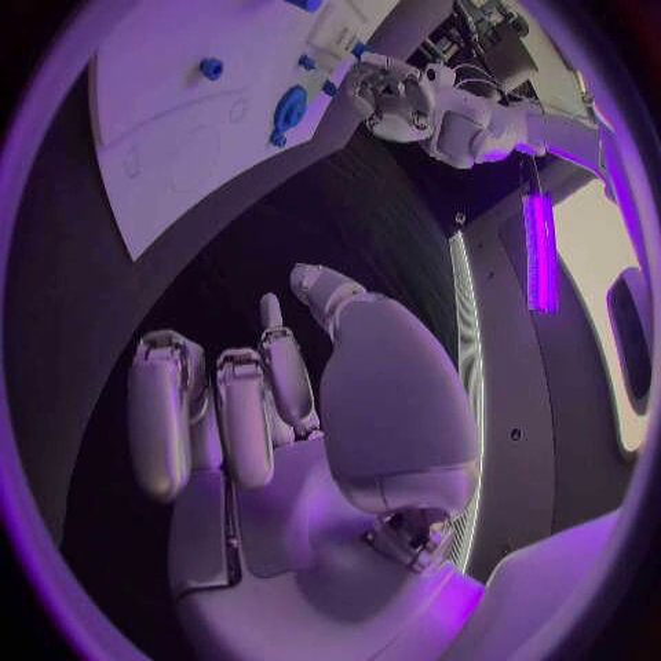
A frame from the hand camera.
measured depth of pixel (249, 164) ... 218 mm
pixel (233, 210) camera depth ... 280 mm
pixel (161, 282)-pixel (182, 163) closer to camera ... pixel (182, 163)
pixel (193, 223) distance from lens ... 200 mm
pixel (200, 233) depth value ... 229 mm
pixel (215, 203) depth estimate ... 221 mm
